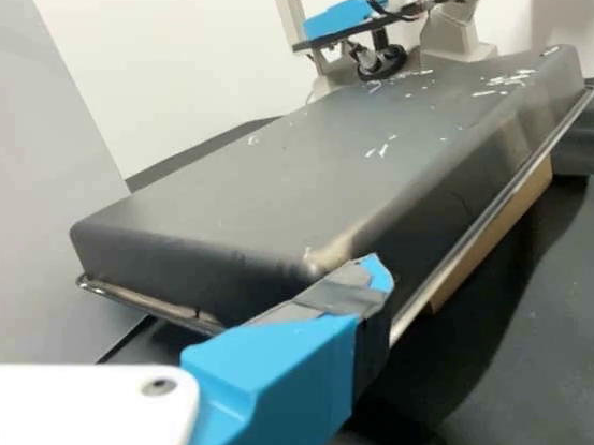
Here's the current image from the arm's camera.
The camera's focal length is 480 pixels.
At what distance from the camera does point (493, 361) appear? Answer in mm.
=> 267 millimetres
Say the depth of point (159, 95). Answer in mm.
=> 1172 millimetres
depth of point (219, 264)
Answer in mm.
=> 241 millimetres
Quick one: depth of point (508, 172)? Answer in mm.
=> 300 millimetres
